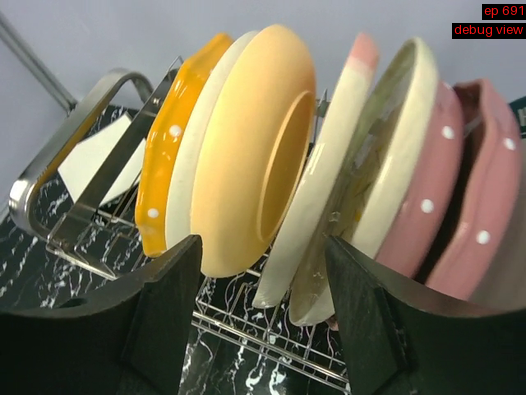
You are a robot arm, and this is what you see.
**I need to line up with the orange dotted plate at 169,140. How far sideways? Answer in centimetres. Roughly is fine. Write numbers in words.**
Five centimetres to the left.

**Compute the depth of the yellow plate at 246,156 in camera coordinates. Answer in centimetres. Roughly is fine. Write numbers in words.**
Eighteen centimetres.

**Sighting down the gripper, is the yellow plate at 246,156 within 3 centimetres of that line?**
Yep.

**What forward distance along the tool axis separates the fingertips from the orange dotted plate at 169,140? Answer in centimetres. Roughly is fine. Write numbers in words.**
Seven centimetres.

